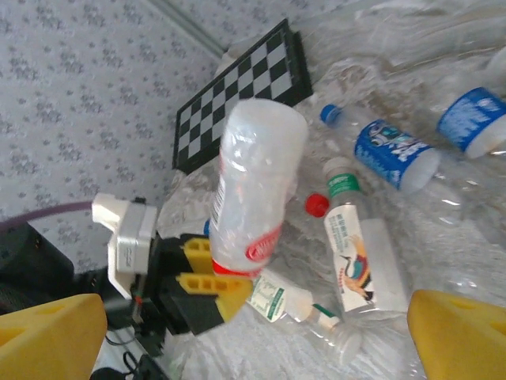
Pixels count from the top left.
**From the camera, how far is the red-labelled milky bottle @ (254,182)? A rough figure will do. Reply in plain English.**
20 centimetres from the camera.

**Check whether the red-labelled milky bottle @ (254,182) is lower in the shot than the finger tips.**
No.

